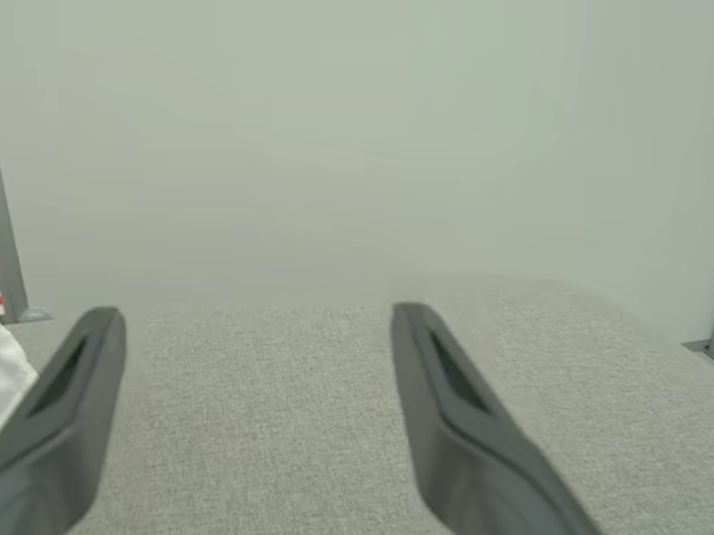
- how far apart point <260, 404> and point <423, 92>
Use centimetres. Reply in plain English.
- It's about 51.0 centimeters.
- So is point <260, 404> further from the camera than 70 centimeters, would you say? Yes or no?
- No.
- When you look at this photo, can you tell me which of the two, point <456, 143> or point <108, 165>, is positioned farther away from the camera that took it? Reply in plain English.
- Point <456, 143> is the more distant one.
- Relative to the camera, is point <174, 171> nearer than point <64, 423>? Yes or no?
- No.
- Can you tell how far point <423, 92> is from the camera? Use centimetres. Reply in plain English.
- 78.0 centimeters, roughly.
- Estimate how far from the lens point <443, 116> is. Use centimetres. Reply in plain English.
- Maybe 80.0 centimeters.
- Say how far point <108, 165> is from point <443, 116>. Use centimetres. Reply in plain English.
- That's roughly 38.2 centimeters.
